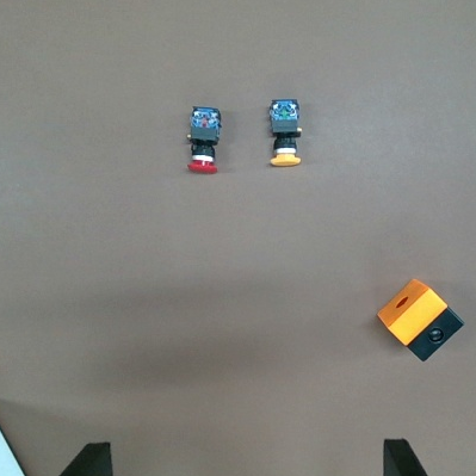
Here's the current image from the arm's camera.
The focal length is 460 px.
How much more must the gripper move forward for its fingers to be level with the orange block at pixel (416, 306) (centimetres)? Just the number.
40.3

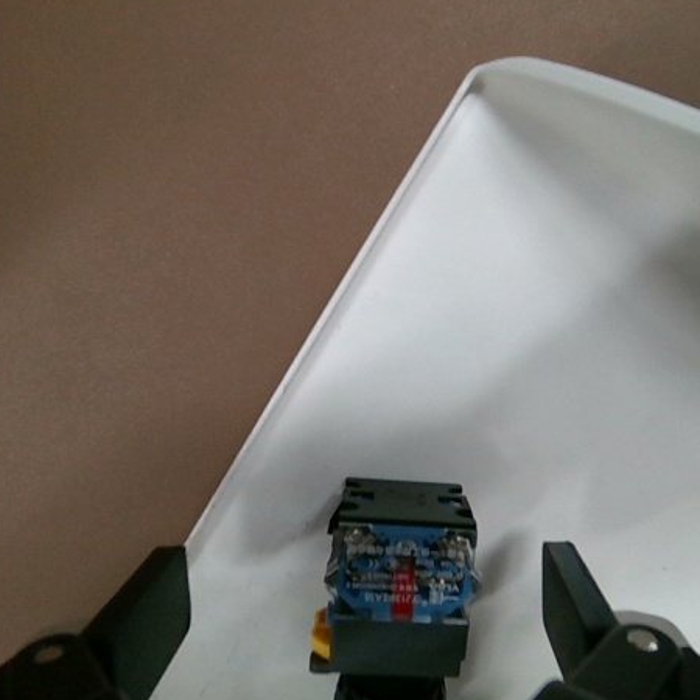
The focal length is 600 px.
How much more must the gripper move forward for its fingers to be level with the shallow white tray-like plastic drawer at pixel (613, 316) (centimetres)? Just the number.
0.6

